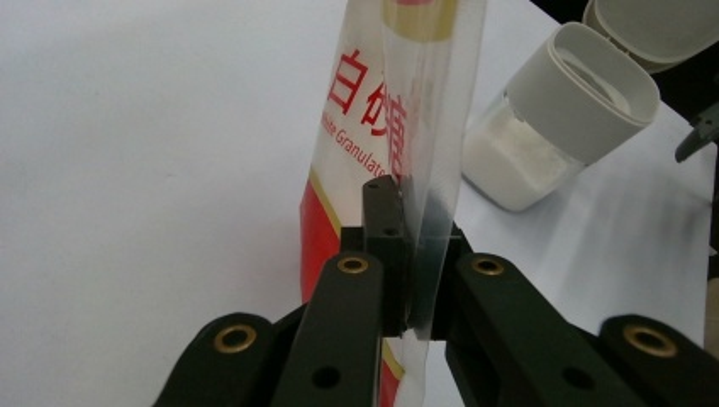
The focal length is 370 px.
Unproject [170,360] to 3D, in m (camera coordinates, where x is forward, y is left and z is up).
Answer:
(0.157, 0.081, -0.068)

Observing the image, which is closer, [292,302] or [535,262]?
[292,302]

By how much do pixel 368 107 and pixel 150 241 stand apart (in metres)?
0.13

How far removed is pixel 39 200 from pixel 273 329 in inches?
6.88

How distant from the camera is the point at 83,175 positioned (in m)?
0.18

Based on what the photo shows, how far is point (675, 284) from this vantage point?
29.9cm

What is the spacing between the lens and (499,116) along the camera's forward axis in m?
0.23

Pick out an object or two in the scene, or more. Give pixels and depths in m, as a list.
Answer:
- bag (399, 153): 0.098 m

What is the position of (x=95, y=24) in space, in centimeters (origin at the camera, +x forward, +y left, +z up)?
(23.3, 16.8, 11.4)

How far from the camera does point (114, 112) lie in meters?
0.21

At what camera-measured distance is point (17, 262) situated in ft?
0.51

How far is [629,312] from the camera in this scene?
0.27 meters

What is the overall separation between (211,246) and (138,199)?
0.04 metres

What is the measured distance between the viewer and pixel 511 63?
1.277ft

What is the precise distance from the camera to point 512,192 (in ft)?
0.84

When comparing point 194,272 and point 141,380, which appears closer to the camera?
point 141,380

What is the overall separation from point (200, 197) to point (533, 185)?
208mm

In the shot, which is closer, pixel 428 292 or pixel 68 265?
pixel 428 292
